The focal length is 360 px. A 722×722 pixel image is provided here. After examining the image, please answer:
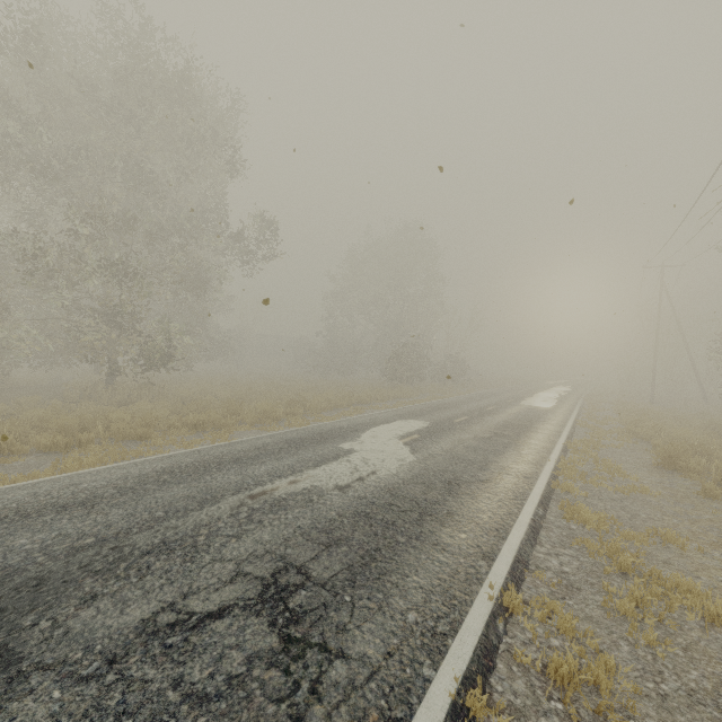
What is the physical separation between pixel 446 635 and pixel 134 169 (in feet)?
62.5

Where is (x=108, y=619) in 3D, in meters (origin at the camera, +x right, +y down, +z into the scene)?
(-2.15, 2.21, 3.08)

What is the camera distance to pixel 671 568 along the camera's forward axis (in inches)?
193

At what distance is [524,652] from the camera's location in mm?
3273

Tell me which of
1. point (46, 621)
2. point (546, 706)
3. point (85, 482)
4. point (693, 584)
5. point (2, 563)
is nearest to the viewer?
point (546, 706)

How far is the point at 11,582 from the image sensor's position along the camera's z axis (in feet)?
11.4

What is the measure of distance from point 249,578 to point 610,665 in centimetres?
340

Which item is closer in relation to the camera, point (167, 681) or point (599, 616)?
point (167, 681)

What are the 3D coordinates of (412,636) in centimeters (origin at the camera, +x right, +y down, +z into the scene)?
(45, 244, 320)

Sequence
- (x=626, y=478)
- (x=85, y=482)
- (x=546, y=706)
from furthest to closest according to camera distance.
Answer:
(x=626, y=478), (x=85, y=482), (x=546, y=706)

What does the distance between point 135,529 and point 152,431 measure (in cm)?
630

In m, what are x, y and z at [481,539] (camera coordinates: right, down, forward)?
(1.67, 2.48, 5.01)

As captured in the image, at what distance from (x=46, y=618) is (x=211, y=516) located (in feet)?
6.81

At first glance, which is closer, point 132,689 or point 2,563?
point 132,689

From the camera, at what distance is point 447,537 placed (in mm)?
4973

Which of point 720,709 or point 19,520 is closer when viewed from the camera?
point 720,709

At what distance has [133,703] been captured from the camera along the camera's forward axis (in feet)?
7.90

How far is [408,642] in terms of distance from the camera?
10.3ft

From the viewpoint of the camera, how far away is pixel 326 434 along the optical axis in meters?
10.7

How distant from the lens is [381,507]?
574 cm

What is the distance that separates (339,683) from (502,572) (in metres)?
2.46

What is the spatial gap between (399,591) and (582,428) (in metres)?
15.0

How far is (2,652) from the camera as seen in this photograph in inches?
106
